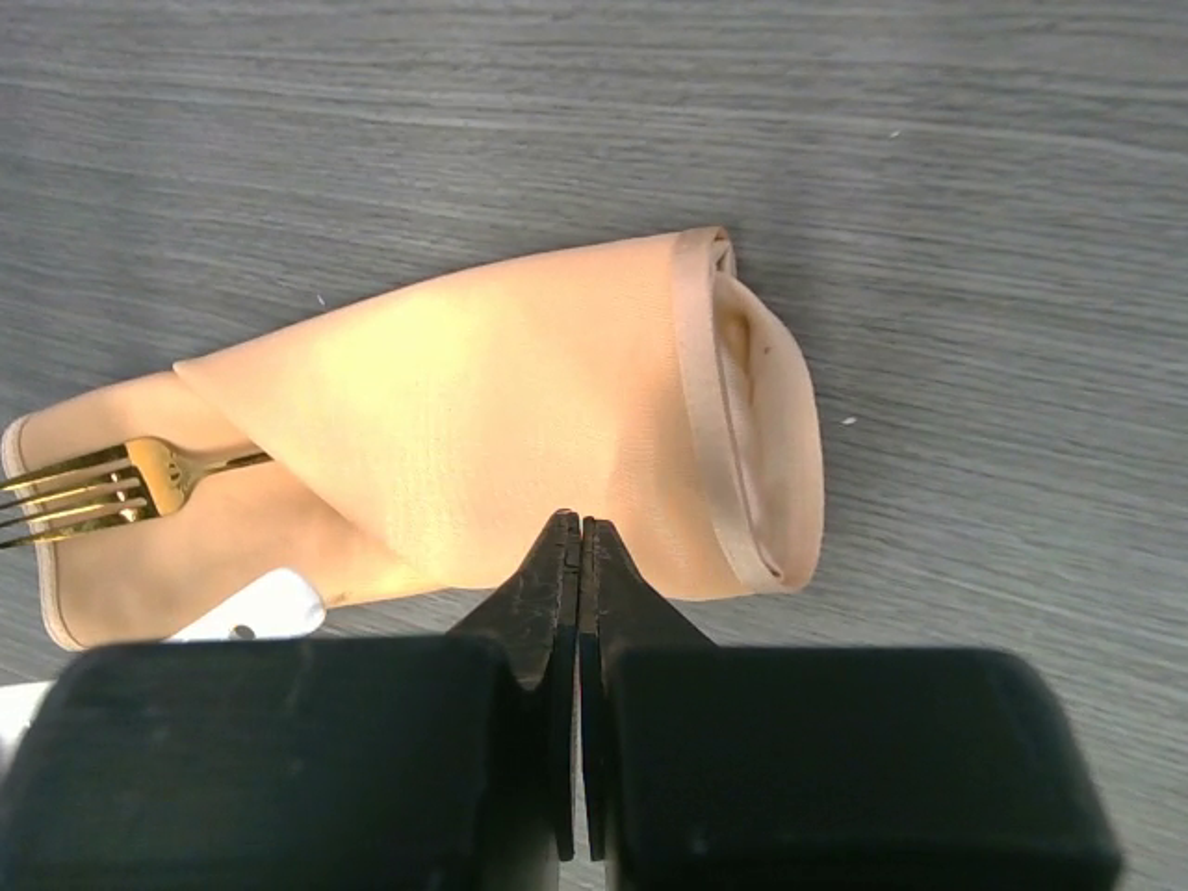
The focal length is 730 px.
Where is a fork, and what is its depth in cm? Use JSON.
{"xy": [138, 481], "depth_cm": 23.4}
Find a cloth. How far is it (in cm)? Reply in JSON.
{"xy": [617, 381], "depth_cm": 16.8}
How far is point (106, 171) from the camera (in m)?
0.239
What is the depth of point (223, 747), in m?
0.032
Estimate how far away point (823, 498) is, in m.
0.172
